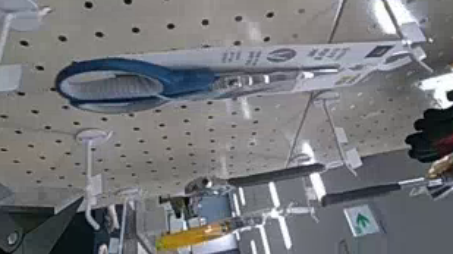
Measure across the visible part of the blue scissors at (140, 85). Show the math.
Real size ~ 15.0 cm
Endpoints: (56, 85), (295, 85)
Size in pixels = 295 - 56 = 239 px
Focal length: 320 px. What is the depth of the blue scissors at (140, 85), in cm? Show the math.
Distance = focal length * real size / size in pixels = 320 * 15.0 / 239 = 20.1 cm
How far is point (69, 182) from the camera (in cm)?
43.7
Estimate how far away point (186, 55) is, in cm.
17.3
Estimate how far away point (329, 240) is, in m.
3.02
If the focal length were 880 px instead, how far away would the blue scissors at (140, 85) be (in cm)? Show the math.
Distance = focal length * real size / size in pixels = 880 * 15.0 / 239 = 55.2 cm
